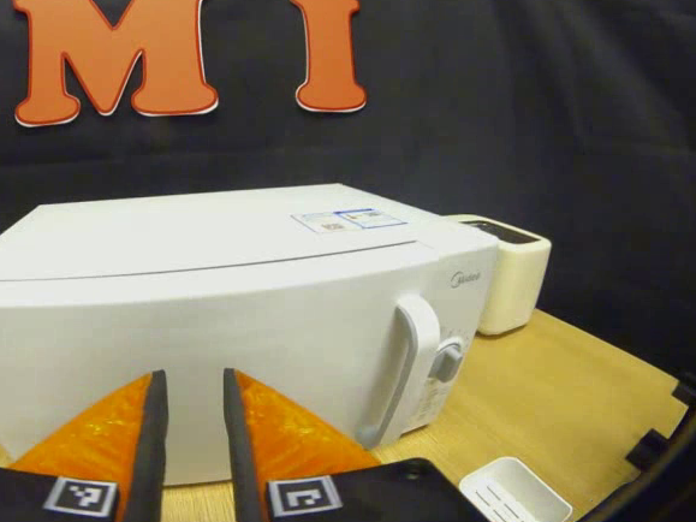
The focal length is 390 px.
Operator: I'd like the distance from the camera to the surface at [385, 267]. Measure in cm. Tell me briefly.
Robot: About 25.1 cm from the camera.
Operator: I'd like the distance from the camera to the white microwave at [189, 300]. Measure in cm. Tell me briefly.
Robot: About 18.6 cm from the camera.
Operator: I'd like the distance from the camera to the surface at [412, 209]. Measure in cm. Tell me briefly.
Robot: About 40.0 cm from the camera.
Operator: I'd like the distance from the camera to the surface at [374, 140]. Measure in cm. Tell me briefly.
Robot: About 74.8 cm from the camera.
